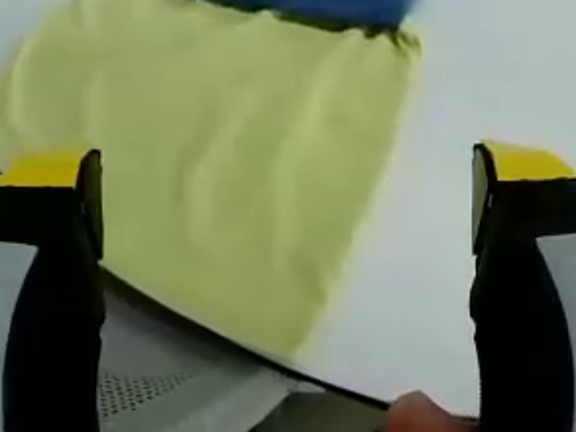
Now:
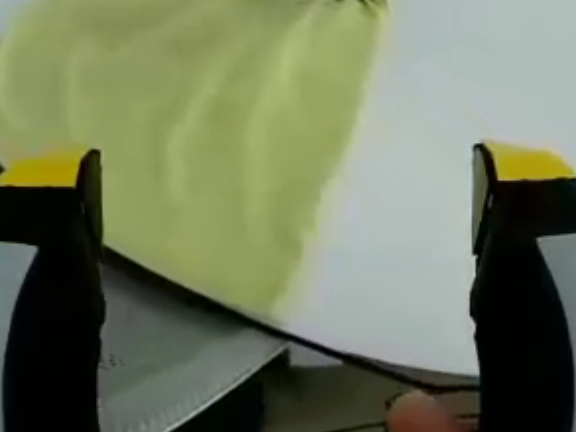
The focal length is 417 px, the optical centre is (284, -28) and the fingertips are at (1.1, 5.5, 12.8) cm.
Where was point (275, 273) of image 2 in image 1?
[298, 319]
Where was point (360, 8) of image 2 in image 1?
[392, 48]
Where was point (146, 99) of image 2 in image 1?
[169, 130]
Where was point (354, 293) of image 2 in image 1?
[376, 338]
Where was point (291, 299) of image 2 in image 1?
[313, 345]
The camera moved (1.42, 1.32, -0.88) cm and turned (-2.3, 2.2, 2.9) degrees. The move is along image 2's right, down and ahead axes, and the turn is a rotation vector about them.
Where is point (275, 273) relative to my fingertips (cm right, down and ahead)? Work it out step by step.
In image 1: (298, 319)
Lens distortion: too large to triangulate
Estimated depth ~ 17.1 cm
Right of the camera ~ -0.5 cm
Down from the camera ~ 15.3 cm
From the fingertips = (right, down, depth) - fingertips = (-0.5, 15.3, 17.1) - (1.1, 5.5, 12.8) = (-1.6, 9.8, 4.3) cm
Between the fingers? no
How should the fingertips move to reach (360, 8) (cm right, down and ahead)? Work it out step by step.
In image 1: (392, 48)
Lens distortion: too large to triangulate
Estimated depth ~ 31.7 cm
Right of the camera = (x - centre x) * depth / focal length = (360 - 284) * 31.7 / 417 = 5.8 cm
Down from the camera = (y - centre y) * depth / focal length = (8 - (-28)) * 31.7 / 417 = 2.7 cm
From the fingertips = (right, down, depth) - fingertips = (5.8, 2.7, 31.7) - (1.1, 5.5, 12.8) = (4.7, -2.8, 18.9) cm
Between the fingers? no
